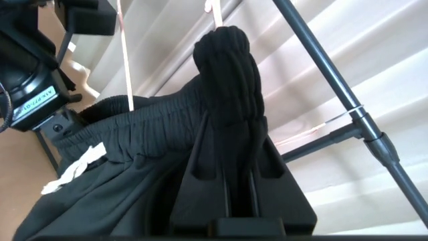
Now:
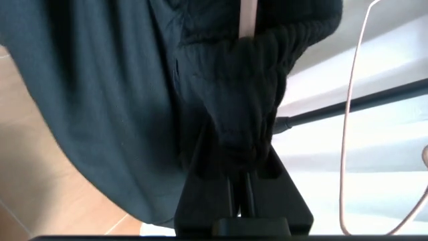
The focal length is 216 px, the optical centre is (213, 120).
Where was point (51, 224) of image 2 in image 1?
out of view
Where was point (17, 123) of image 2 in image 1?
out of view
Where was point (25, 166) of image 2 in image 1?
out of view
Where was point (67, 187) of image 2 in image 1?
out of view
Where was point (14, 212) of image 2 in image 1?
out of view
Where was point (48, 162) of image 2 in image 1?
out of view
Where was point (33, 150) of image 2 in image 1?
out of view
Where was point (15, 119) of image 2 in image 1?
out of view
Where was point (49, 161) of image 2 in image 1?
out of view
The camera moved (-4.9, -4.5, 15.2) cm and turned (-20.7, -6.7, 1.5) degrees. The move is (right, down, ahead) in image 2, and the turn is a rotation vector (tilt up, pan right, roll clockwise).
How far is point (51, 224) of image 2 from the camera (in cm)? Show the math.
Match in image 1: out of view, so can't triangulate
Estimated depth ≈ 84.2 cm
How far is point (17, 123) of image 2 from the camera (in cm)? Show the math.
Match in image 1: out of view, so can't triangulate
Estimated depth ≈ 85.2 cm
